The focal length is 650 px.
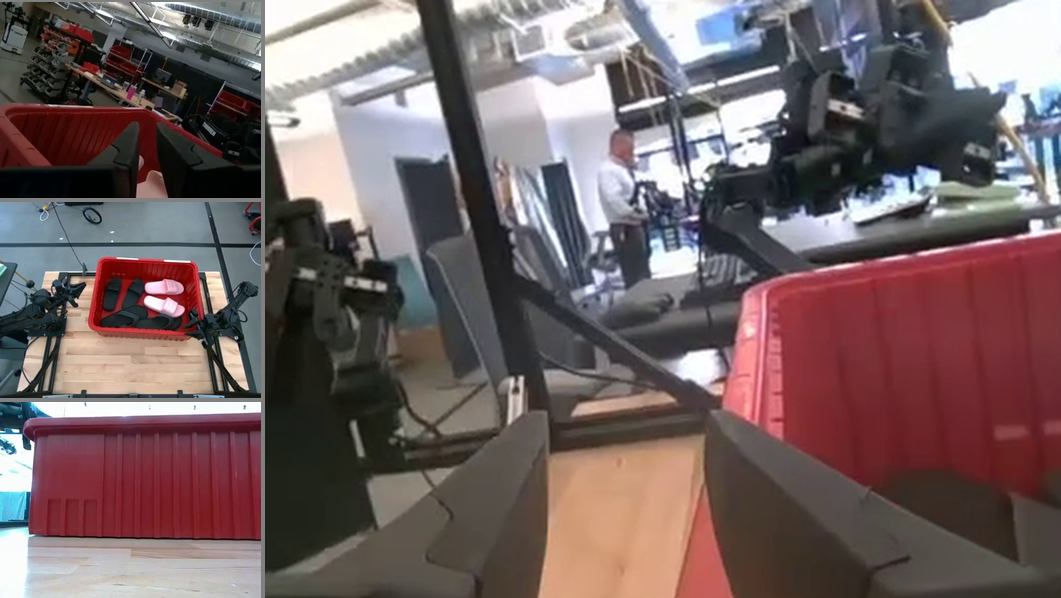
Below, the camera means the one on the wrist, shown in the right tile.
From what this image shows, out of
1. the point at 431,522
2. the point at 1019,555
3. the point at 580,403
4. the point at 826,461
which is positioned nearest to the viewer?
the point at 431,522

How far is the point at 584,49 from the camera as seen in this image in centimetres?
579.1

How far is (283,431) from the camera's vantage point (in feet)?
7.38

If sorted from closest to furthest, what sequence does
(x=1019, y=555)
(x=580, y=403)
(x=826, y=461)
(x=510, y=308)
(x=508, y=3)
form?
(x=1019, y=555), (x=826, y=461), (x=510, y=308), (x=580, y=403), (x=508, y=3)

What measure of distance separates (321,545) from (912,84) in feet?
8.60

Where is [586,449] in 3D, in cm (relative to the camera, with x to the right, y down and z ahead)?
(-9.8, 18.9, 79.9)

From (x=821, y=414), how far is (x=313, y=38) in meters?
5.77

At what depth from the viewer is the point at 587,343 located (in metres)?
1.00

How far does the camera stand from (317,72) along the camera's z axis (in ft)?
16.38

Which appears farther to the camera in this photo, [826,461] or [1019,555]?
[826,461]

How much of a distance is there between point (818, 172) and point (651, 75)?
556.1 cm

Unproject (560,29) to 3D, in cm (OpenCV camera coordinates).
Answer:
(-92.5, -239.3, 574.3)

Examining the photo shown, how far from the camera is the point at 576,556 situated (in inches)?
21.65

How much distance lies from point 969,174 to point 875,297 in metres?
0.18

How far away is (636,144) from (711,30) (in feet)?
4.11

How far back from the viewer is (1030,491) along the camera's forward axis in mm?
505

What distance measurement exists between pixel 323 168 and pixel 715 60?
3.61m

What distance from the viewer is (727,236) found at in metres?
0.90

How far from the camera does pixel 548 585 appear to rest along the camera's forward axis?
1.679 ft

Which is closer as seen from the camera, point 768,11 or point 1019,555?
point 1019,555

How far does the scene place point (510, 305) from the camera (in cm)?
77.8

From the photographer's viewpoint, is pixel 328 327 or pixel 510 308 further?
pixel 510 308

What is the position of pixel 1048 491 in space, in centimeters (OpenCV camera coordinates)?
(26.5, 13.4, 48.2)
